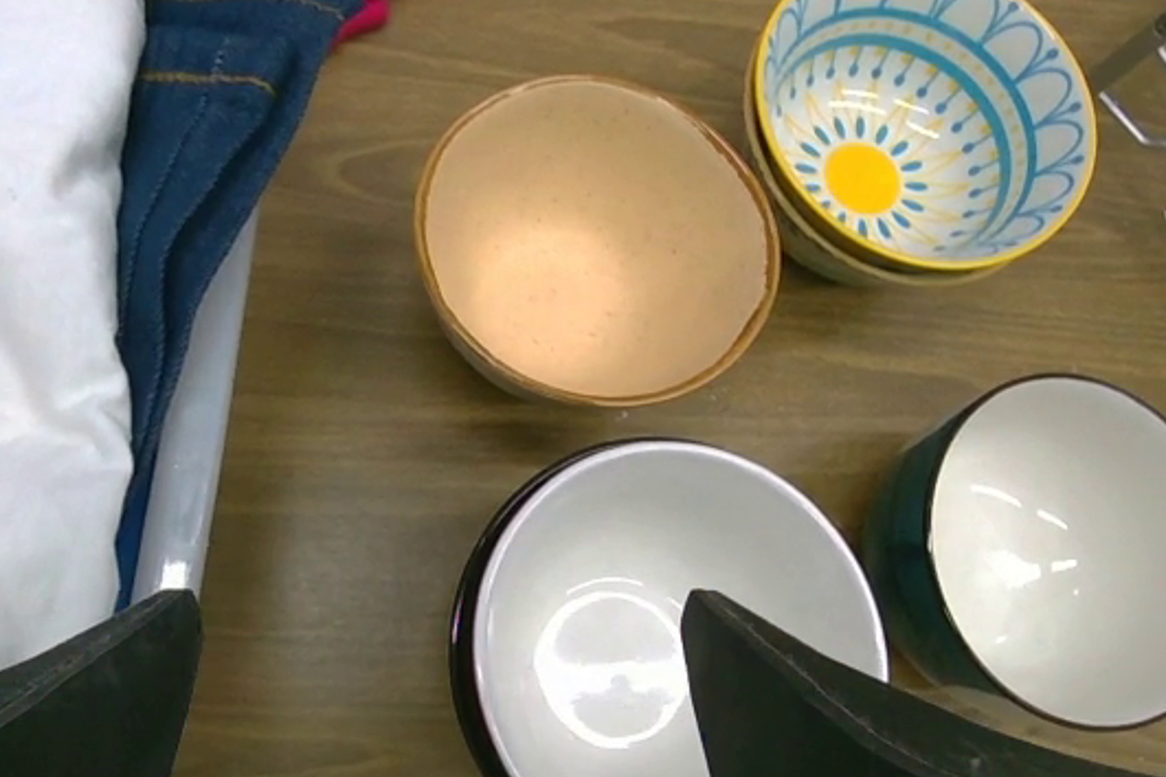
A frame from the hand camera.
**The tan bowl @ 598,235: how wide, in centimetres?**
11.4

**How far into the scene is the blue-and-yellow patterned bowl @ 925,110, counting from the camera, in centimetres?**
33.1

